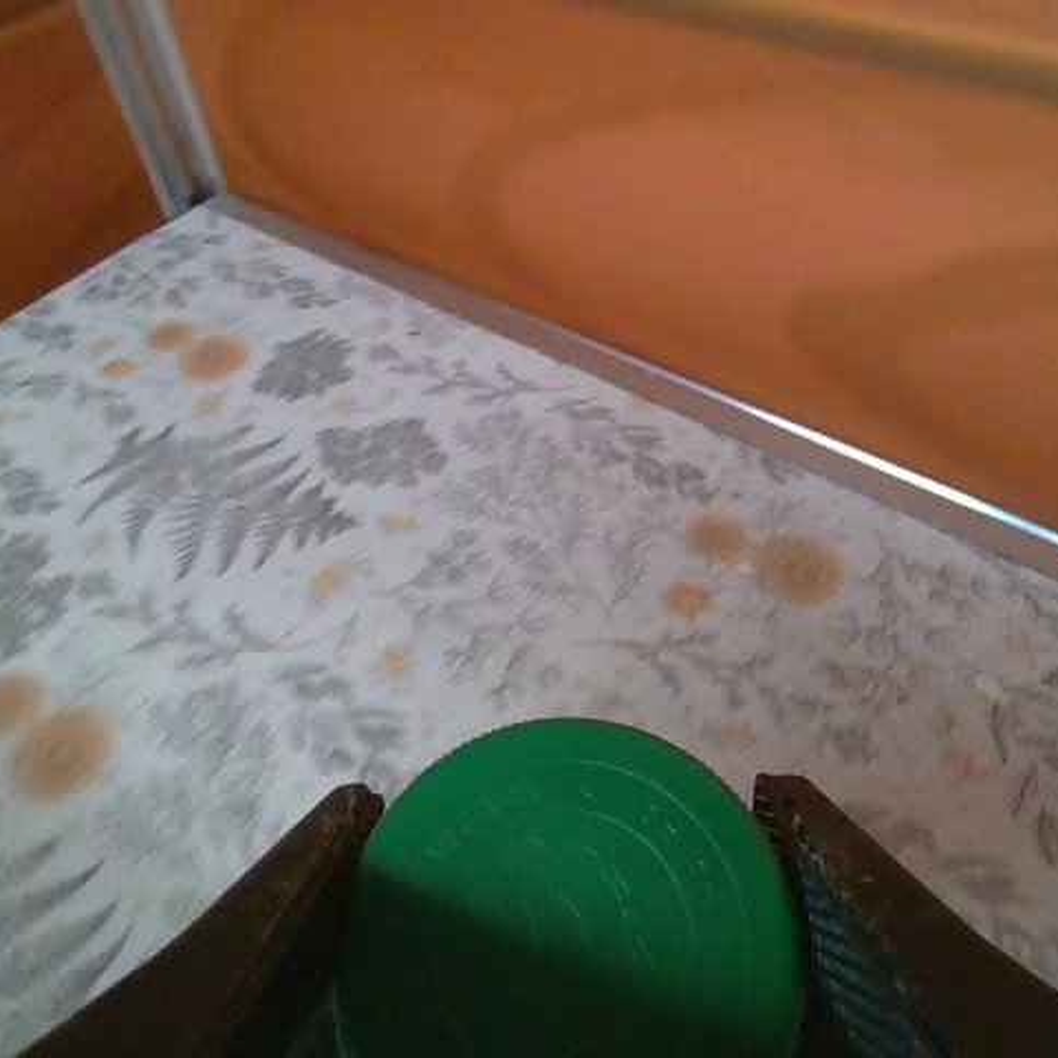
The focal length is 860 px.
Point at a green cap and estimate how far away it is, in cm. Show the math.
Location: (571, 891)
Edges: (355, 889), (783, 889)
Size in the image = 783 − 355 = 428 px
Physical size ≈ 3.3 cm
Depth = focal length × physical size / size in the image = 860 × 3.3 / 428 = 6.6 cm
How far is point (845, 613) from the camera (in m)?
0.380
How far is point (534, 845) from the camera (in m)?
0.073
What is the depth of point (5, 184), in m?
0.581
